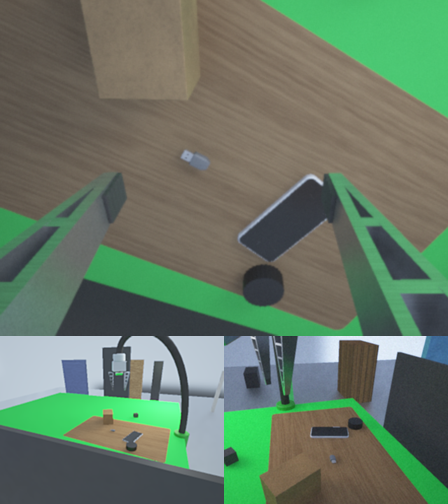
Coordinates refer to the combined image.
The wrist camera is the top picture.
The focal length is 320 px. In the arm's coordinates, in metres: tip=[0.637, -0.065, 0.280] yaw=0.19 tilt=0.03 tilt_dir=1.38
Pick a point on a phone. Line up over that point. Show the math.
Phone: at (285, 220)
Where the gripper would land: (240, 54)
Error right in the picture ≈ 0.060 m
Error up in the picture ≈ -0.217 m
Picture right, in the arm's axes = (cos(yaw), sin(yaw)) = (cos(0.19), sin(0.19)) = (0.982, 0.189)
Picture up, in the arm's axes = (-sin(yaw), cos(yaw)) = (-0.189, 0.982)
Move = error right × picture right + error up × picture up = 0.060 × (0.982, 0.189) + (-0.217) × (-0.189, 0.982) = (0.100, -0.202) m
New position = tip + move = (0.637, -0.065) + (0.100, -0.202) = (0.737, -0.267) m
Length of the move = √(0.100² + (-0.202)²) = 0.225 m
Lined up to begin with (within 0.02 m)? 0.225 ≥ 0.02, so no
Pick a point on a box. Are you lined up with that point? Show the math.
Box: at (139, 19)
Where the gripper would land: (240, 54)
Error right in the picture ≈ -0.076 m
Error up in the picture ≈ 0.041 m
Picture right, in the arm's axes = (cos(yaw), sin(yaw)) = (cos(0.19), sin(0.19)) = (0.982, 0.189)
Picture up, in the arm's axes = (-sin(yaw), cos(yaw)) = (-0.189, 0.982)
Move = error right × picture right + error up × picture up = -0.076 × (0.982, 0.189) + 0.041 × (-0.189, 0.982) = (-0.082, 0.026) m
New position = tip + move = (0.637, -0.065) + (-0.082, 0.026) = (0.555, -0.039) m
Length of the move = √((-0.082)² + 0.026²) = 0.086 m
Lined up (within 0.02 m)? 0.086 ≥ 0.02, so no
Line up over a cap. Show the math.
Cap: at (263, 285)
Where the gripper would land: (240, 54)
Error right in the picture ≈ 0.032 m
Error up in the picture ≈ -0.321 m
Picture right, in the arm's axes = (cos(yaw), sin(yaw)) = (cos(0.19), sin(0.19)) = (0.982, 0.189)
Picture up, in the arm's axes = (-sin(yaw), cos(yaw)) = (-0.189, 0.982)
Move = error right × picture right + error up × picture up = 0.032 × (0.982, 0.189) + (-0.321) × (-0.189, 0.982) = (0.092, -0.309) m
New position = tip + move = (0.637, -0.065) + (0.092, -0.309) = (0.729, -0.374) m
Length of the move = √(0.092² + (-0.309)²) = 0.322 m
Lined up to begin with (within 0.02 m)? 0.322 ≥ 0.02, so no
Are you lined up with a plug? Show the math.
Plug: at (196, 159)
Where the gripper would land: (240, 54)
Error right in the picture ≈ -0.053 m
Error up in the picture ≈ -0.123 m
Picture right, in the arm's axes = (cos(yaw), sin(yaw)) = (cos(0.19), sin(0.19)) = (0.982, 0.189)
Picture up, in the arm's axes = (-sin(yaw), cos(yaw)) = (-0.189, 0.982)
Move = error right × picture right + error up × picture up = -0.053 × (0.982, 0.189) + (-0.123) × (-0.189, 0.982) = (-0.029, -0.131) m
New position = tip + move = (0.637, -0.065) + (-0.029, -0.131) = (0.608, -0.196) m
Length of the move = √((-0.029)² + (-0.131)²) = 0.134 m
Lined up (within 0.02 m)? 0.134 ≥ 0.02, so no
